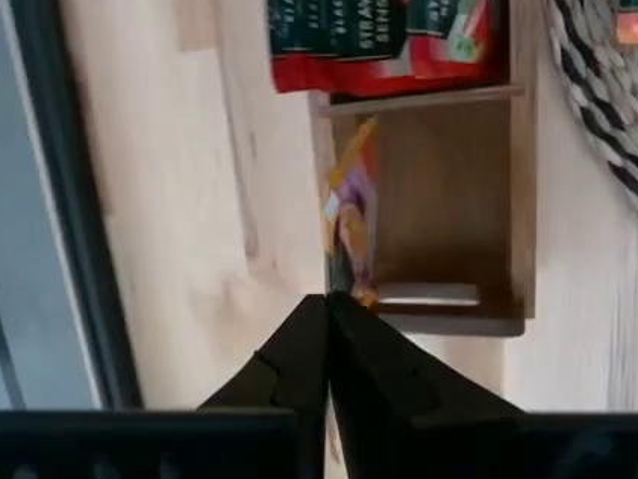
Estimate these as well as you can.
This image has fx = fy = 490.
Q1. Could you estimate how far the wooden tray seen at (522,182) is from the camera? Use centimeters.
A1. around 17.1 centimetres

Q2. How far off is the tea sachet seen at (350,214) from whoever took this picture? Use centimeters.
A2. around 19.0 centimetres

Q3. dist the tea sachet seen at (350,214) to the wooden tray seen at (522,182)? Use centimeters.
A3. around 6.1 centimetres

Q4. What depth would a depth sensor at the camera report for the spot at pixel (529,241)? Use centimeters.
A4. around 17.6 centimetres

